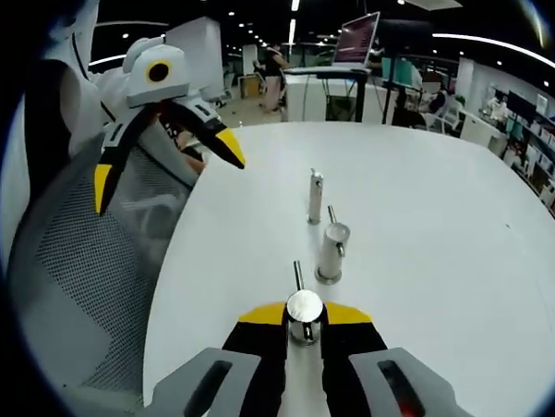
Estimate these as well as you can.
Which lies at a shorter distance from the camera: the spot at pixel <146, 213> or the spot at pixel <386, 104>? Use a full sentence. In the comparison between the spot at pixel <146, 213> and the spot at pixel <386, 104>, the closer to the camera is the spot at pixel <146, 213>.
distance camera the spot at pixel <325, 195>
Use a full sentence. In camera coordinates, the spot at pixel <325, 195> has a depth of 0.275 meters.
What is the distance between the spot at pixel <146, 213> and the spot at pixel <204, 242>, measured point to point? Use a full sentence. The distance of the spot at pixel <146, 213> from the spot at pixel <204, 242> is about 0.111 meters.
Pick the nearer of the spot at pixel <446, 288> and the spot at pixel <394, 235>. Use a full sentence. Weighing the spot at pixel <446, 288> against the spot at pixel <394, 235> for camera distance, the nearer is the spot at pixel <446, 288>.
